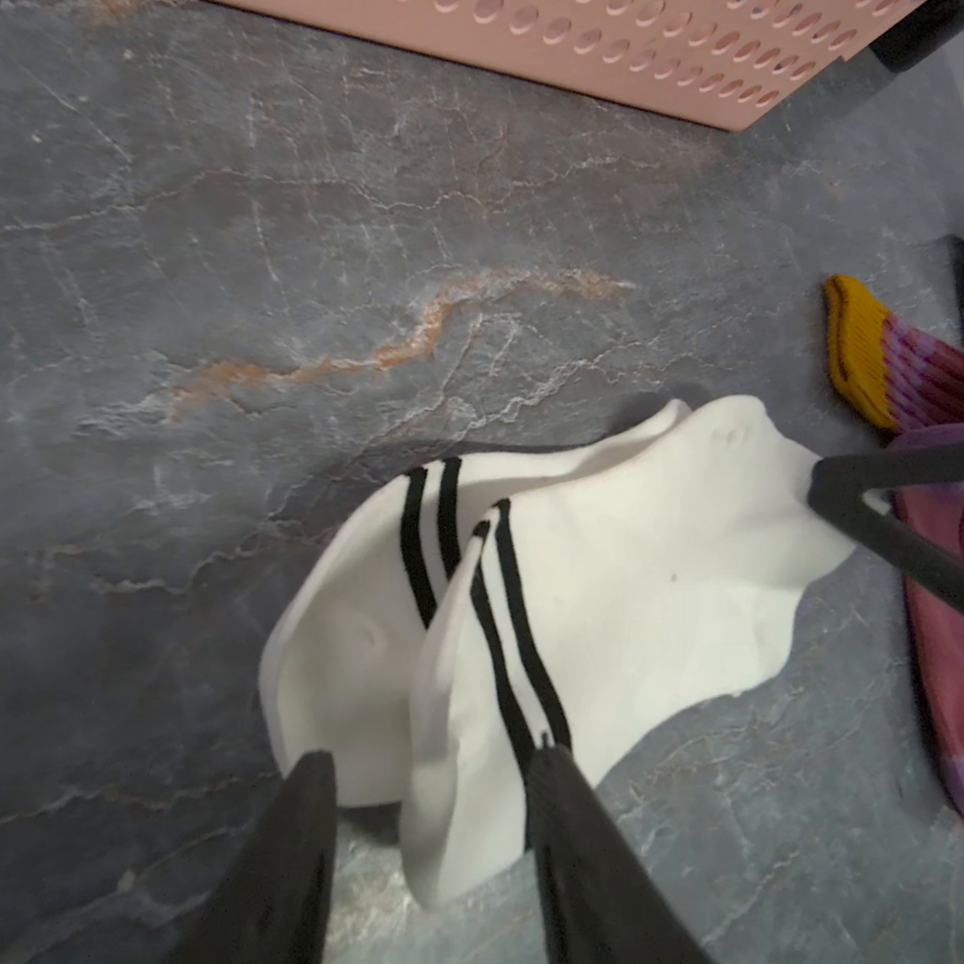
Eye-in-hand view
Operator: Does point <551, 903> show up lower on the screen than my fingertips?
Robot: yes
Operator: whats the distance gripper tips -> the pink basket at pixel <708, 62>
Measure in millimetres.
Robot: 264 mm
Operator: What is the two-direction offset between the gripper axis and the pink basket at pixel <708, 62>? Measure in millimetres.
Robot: right by 114 mm, up by 128 mm
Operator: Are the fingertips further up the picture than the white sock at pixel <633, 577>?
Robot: no
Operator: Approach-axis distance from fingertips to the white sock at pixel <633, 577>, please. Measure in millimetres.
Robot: 76 mm
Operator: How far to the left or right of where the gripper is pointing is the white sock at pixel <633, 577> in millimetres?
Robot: right by 66 mm
